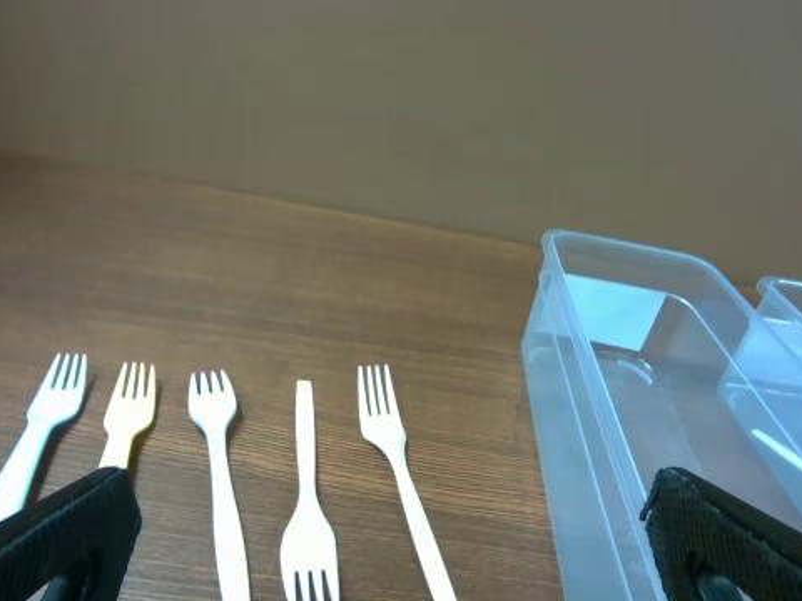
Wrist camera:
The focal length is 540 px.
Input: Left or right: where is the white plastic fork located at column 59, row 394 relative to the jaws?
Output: left
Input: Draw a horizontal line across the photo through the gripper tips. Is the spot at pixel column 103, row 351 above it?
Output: yes
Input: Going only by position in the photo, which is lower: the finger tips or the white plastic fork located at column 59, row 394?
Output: the finger tips
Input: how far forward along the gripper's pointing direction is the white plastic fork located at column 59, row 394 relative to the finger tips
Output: 19 cm
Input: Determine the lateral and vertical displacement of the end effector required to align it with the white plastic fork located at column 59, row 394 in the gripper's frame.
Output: left by 20 cm, down by 12 cm
